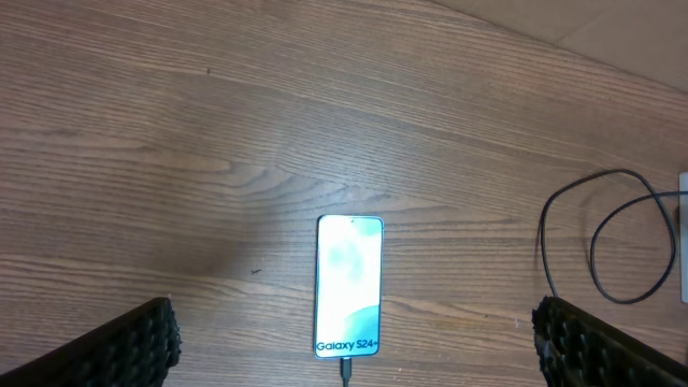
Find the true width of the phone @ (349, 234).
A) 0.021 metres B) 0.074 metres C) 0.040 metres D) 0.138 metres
B
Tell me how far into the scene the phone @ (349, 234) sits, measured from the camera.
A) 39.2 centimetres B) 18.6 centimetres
A
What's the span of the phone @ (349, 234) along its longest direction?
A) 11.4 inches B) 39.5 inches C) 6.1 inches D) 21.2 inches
C
